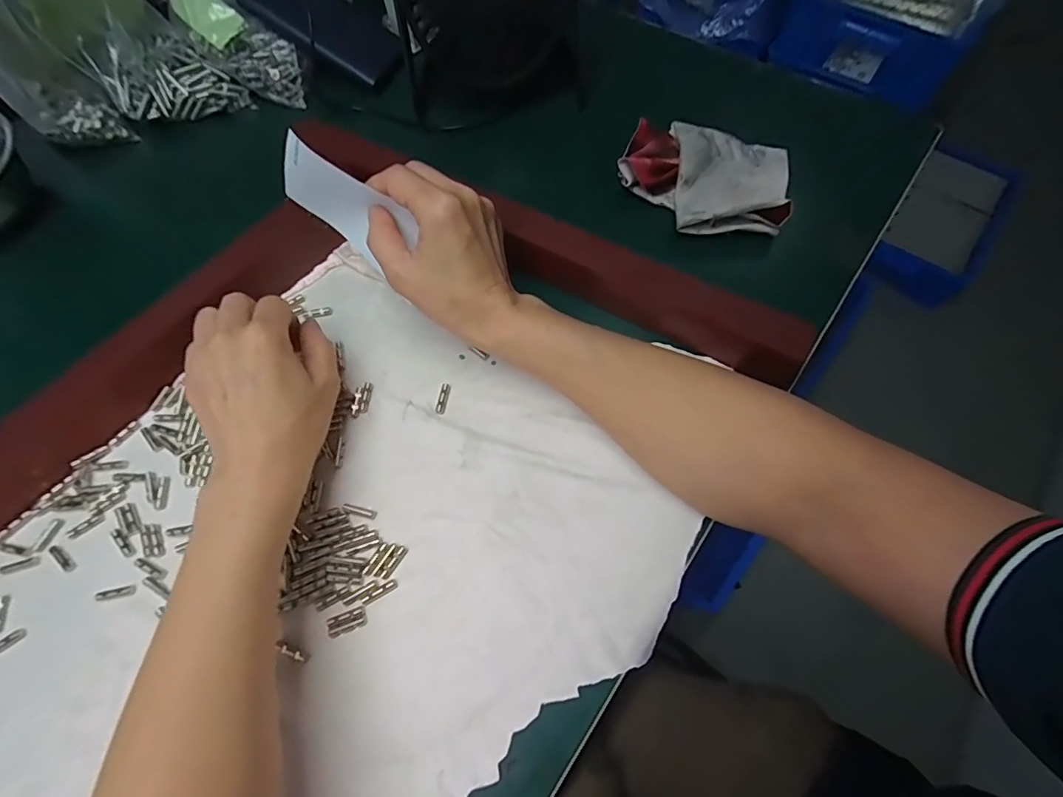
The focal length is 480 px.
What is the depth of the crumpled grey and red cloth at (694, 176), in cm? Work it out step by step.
Edges: (617, 163), (790, 200)
True span ≈ 13.3 cm
Span in the image = sqrt((790 - 617)^2 + (200 - 163)^2) = 177 px
Distance from the camera = focal length * true span / span in the image = 480 * 13.3 / 177 = 36.1 cm
